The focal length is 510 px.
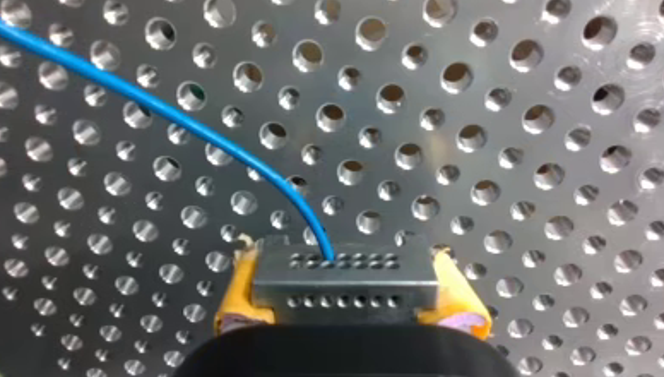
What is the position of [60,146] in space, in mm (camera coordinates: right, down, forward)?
(-93, -14, 178)

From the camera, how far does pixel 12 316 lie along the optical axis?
217 mm

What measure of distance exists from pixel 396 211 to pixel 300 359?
0.10 meters

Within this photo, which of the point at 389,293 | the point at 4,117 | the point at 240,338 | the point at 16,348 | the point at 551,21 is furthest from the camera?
the point at 16,348

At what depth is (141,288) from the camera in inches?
8.00

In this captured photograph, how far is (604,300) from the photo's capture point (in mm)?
185

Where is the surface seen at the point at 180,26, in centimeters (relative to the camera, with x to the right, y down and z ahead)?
(-4.5, -4.8, 15.6)

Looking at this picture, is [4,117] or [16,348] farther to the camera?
[16,348]

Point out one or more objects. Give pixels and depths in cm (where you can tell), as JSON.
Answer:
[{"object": "perforated table", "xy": [526, 155], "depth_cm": 16.4}, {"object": "blue cable", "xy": [168, 115]}, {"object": "grey connector", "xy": [344, 269], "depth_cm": 11.6}]

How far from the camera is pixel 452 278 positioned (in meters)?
0.12

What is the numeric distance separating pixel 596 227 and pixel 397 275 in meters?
0.10

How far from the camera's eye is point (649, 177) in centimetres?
16.4

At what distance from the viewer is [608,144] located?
16.0cm

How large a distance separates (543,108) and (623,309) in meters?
0.09

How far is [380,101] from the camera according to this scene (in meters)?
0.16

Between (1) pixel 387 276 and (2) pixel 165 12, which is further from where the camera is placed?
(2) pixel 165 12

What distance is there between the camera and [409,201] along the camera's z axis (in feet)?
0.57
